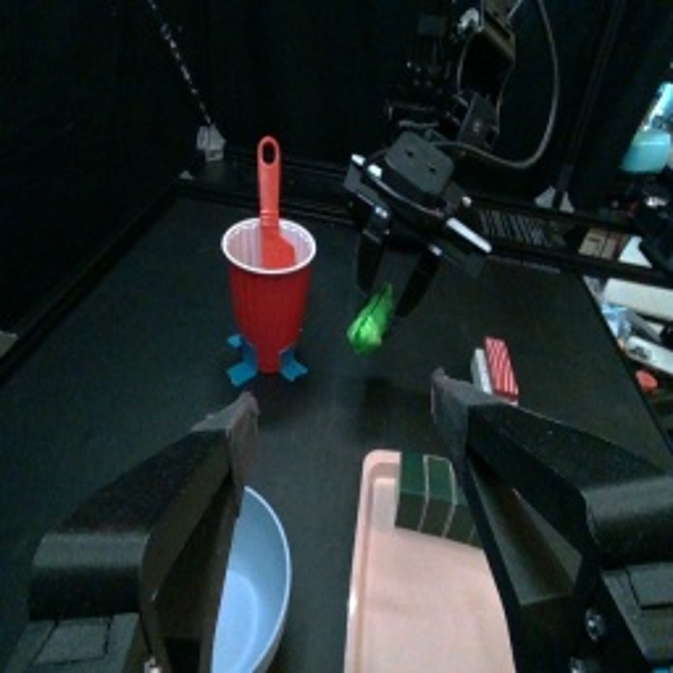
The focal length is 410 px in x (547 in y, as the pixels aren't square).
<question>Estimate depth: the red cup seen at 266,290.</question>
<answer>426 mm</answer>
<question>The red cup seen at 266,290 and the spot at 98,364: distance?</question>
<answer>222 mm</answer>
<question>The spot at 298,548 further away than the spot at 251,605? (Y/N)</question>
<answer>Y</answer>
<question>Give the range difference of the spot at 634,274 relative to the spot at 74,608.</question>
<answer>669 mm</answer>
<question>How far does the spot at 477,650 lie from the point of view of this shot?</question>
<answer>321 mm</answer>
